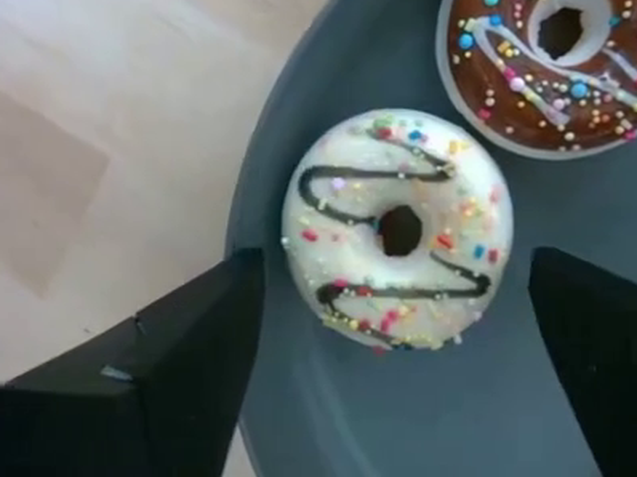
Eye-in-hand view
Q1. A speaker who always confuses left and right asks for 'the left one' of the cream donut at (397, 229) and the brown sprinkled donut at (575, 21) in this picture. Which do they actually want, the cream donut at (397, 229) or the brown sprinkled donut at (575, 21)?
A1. the brown sprinkled donut

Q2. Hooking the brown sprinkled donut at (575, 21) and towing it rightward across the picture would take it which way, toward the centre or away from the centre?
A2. away from the centre

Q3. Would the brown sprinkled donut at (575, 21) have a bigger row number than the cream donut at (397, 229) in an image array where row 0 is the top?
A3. no

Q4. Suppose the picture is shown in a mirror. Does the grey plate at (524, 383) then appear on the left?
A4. yes

